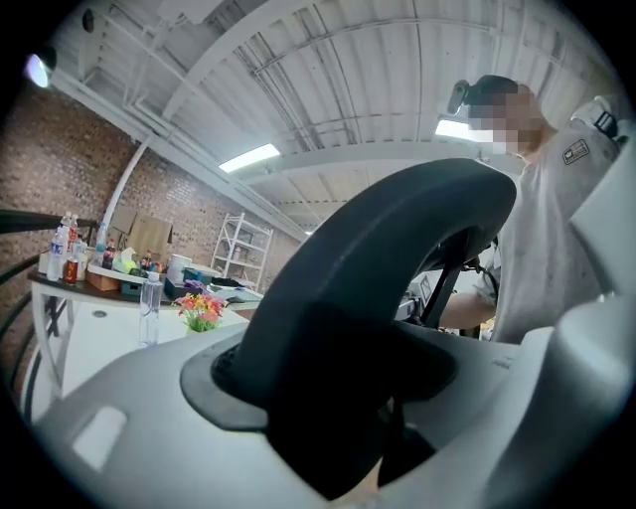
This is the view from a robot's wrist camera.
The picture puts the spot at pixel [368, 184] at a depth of 2.73m.
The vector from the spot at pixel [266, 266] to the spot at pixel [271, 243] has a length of 0.77m.
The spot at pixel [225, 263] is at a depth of 3.13m.
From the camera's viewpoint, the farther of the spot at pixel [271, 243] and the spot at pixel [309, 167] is the spot at pixel [271, 243].
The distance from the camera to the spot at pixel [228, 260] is 2.64m.
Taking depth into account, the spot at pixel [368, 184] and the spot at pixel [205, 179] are 3.27m apart.
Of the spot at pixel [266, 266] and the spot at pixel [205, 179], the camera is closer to the spot at pixel [205, 179].
